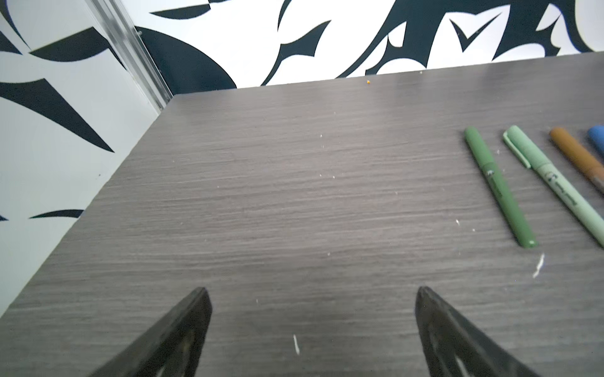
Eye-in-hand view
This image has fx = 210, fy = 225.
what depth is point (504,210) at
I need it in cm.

18.6

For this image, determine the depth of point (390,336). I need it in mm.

140

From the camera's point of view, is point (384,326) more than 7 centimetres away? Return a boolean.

True

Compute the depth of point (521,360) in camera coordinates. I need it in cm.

12.6

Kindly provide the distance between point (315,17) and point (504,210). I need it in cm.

37.4

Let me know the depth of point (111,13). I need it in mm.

340

